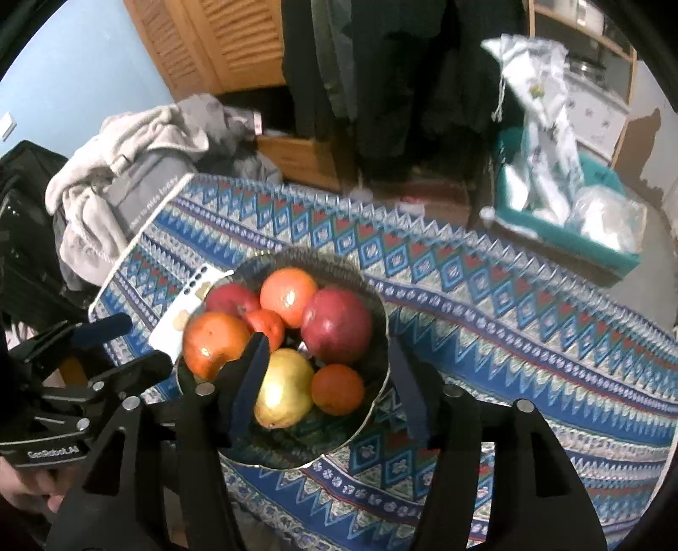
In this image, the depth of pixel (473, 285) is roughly 254 millimetres.
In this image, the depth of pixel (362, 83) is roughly 365 millimetres.
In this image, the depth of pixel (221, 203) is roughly 429 millimetres.
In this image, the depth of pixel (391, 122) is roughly 418 millimetres.
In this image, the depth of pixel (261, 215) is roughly 394 millimetres.
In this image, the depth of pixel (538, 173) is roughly 324 millimetres.
